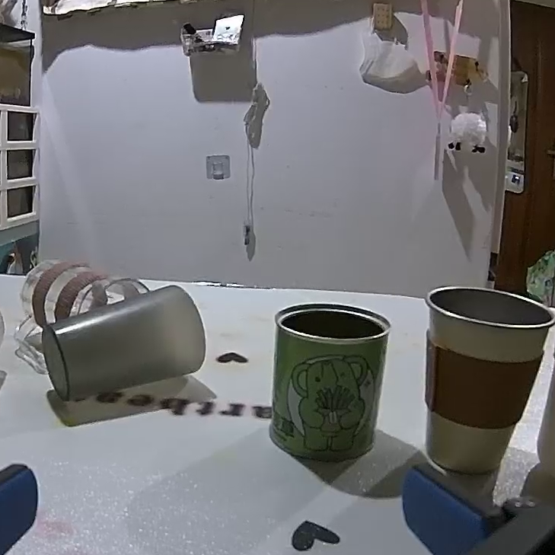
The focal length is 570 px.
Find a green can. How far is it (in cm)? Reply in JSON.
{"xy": [328, 348], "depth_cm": 32.3}
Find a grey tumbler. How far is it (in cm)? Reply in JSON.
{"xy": [146, 338], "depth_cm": 41.8}
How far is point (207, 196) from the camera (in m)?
1.310
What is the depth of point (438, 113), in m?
1.141
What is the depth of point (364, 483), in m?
0.322
